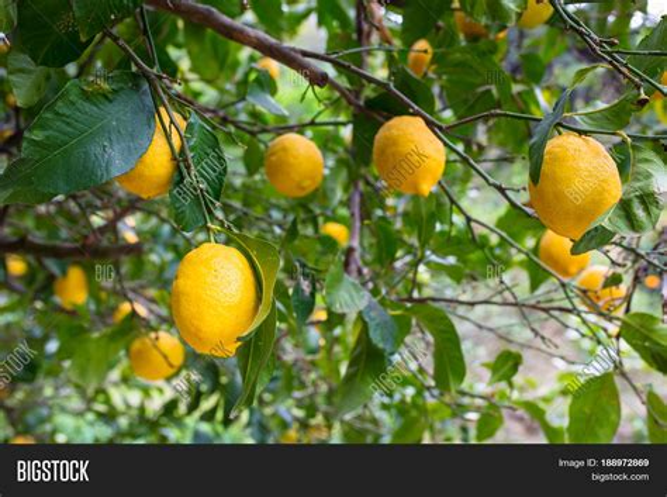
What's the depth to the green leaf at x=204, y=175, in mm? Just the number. 812
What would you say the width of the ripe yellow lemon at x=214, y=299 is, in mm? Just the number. 62
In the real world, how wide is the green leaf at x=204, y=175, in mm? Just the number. 39
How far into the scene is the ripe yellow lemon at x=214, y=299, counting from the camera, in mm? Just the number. 731
